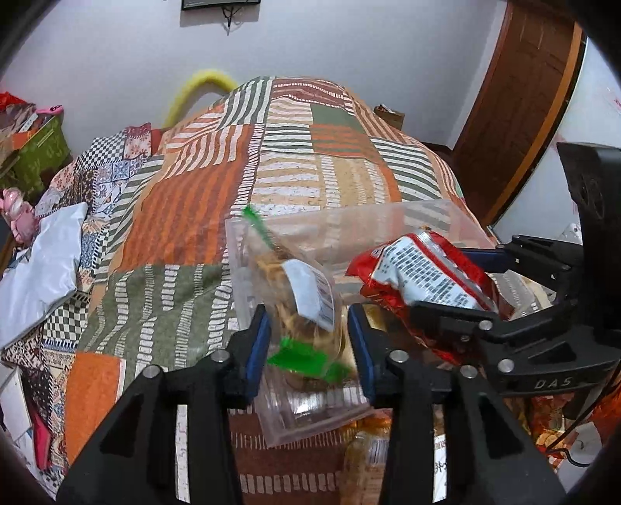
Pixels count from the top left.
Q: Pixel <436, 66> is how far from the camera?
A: Its depth is about 120.9 centimetres.
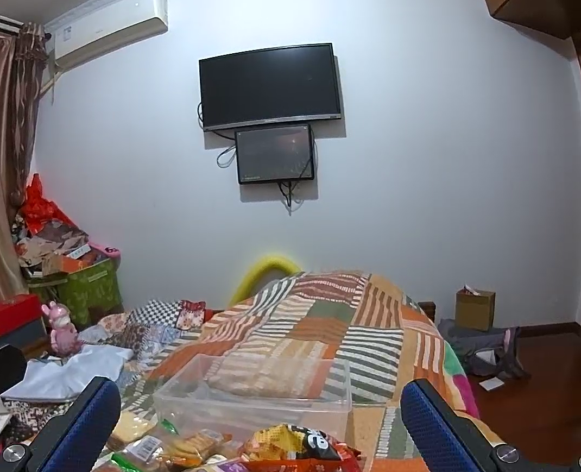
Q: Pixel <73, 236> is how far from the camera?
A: Its depth is about 185.2 centimetres.
